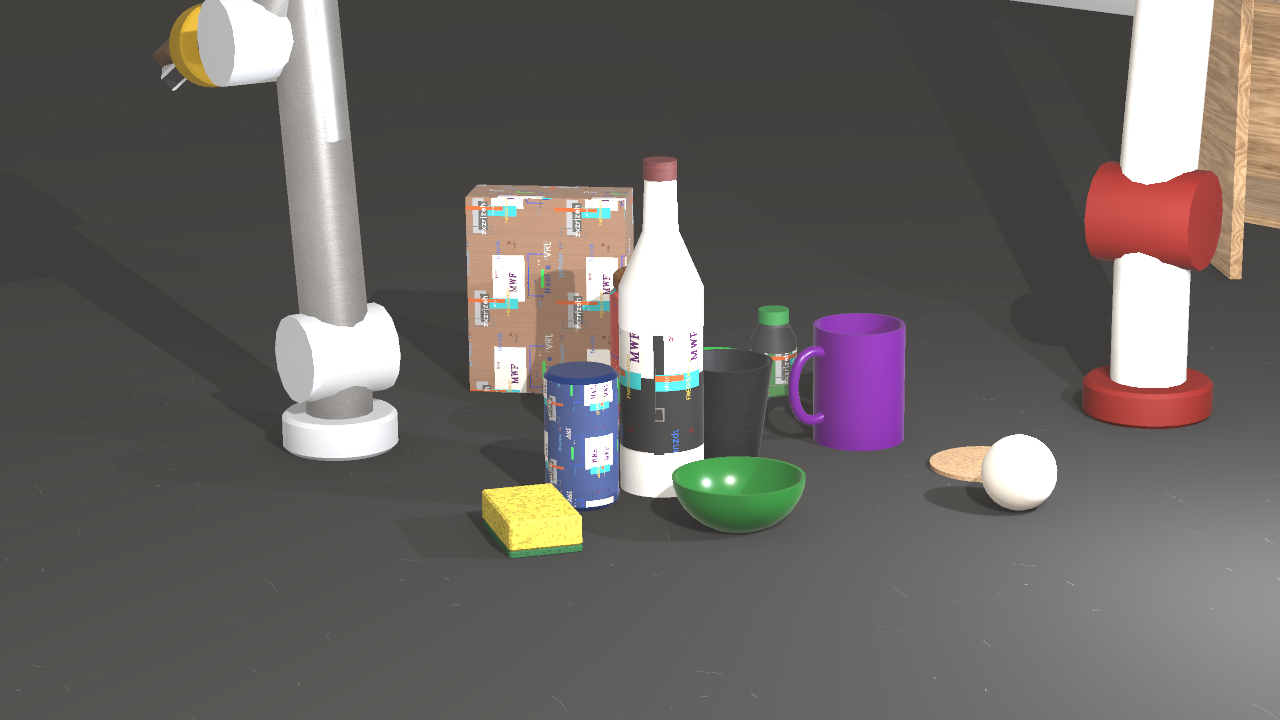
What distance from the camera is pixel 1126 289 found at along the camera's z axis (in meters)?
2.855

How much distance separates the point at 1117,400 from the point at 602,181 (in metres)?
1.322

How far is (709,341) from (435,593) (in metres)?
0.847

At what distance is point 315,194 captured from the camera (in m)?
2.746

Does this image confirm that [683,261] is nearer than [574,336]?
Yes

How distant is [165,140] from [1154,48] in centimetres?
195.4

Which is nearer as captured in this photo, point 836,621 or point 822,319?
point 836,621

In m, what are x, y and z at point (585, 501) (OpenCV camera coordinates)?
(-0.048, 0.125, 2.611)

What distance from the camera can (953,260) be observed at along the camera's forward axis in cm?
356.0

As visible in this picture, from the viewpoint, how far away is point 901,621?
233.7cm

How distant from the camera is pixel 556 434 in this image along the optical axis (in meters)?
2.604

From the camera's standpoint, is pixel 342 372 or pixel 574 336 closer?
pixel 342 372

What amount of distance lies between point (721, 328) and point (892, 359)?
49.3cm

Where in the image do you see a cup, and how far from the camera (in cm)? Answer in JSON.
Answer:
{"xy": [735, 401], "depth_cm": 271.9}

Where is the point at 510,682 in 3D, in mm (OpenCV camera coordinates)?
(-97, 241, 2215)

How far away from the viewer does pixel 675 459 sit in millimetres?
2648

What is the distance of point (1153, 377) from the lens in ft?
9.395

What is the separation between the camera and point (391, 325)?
9.149 feet
